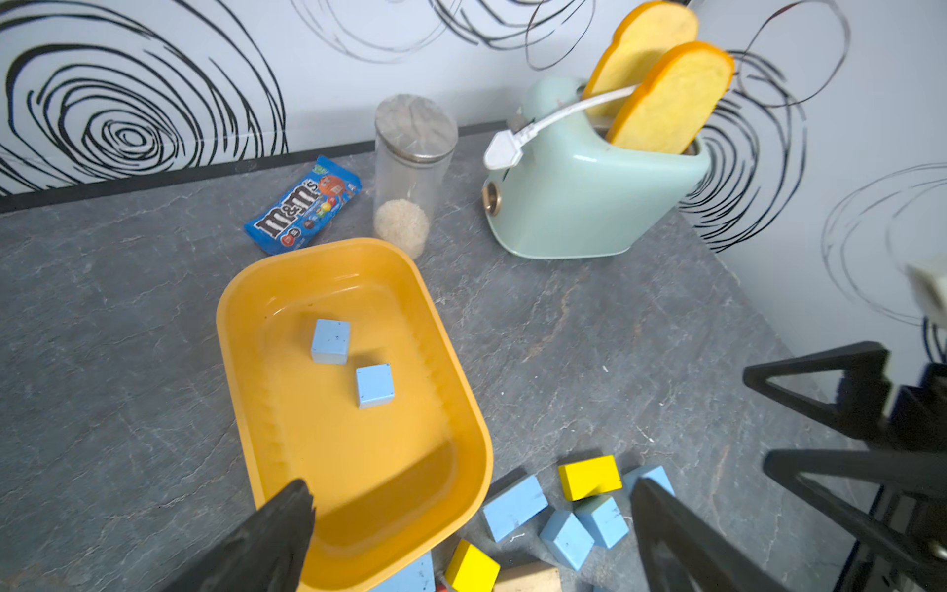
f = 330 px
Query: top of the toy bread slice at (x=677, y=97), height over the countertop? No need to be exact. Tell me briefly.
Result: Its top is 9 inches up.
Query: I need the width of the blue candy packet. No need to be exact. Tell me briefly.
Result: Maybe 2 inches.
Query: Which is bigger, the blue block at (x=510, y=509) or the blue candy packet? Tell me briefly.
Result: The blue candy packet is larger.
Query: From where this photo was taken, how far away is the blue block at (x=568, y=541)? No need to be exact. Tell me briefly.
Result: Somewhere near 11 inches.
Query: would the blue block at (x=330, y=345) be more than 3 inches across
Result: no
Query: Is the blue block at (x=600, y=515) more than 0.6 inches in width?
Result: yes
